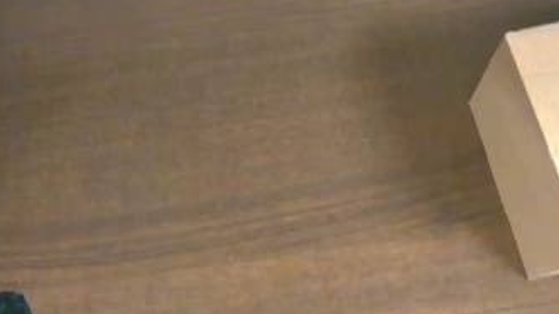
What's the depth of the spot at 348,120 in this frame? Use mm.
408 mm
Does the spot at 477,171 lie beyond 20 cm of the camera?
yes
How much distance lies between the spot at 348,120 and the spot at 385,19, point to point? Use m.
0.094 m
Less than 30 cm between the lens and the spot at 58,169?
no
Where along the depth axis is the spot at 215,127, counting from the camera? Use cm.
41.9 cm
